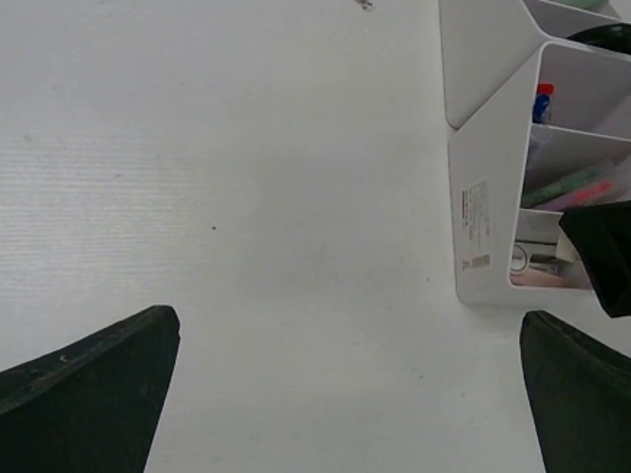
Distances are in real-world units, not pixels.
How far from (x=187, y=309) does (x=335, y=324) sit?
100 millimetres

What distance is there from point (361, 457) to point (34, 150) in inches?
11.56

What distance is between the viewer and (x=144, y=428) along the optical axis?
5.16 inches

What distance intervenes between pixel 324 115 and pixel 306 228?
0.306ft

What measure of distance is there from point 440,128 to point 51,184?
291mm

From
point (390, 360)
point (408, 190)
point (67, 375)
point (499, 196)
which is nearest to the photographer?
point (67, 375)

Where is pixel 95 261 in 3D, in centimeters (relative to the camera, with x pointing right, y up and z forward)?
(-13.8, -1.6, 37.0)

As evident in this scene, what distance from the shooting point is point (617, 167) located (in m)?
0.384

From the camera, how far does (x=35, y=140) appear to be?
38.3 centimetres

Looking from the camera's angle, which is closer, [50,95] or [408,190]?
[50,95]

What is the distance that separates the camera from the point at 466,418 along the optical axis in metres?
0.402

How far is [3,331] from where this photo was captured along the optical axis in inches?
13.66

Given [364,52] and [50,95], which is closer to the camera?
[50,95]

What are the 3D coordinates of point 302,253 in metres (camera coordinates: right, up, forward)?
(-0.008, -0.012, 0.406)

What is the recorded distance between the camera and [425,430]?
392mm

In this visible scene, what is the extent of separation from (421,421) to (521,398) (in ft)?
0.282

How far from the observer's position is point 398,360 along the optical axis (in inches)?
15.80

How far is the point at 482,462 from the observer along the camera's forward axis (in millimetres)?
396

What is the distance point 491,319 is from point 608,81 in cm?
19.2

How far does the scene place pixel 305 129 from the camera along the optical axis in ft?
1.424

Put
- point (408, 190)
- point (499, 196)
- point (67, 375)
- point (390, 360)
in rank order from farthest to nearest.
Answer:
point (408, 190)
point (390, 360)
point (499, 196)
point (67, 375)

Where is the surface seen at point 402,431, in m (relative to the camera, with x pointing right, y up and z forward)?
(0.061, -0.136, 0.388)

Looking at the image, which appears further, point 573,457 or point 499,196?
point 499,196
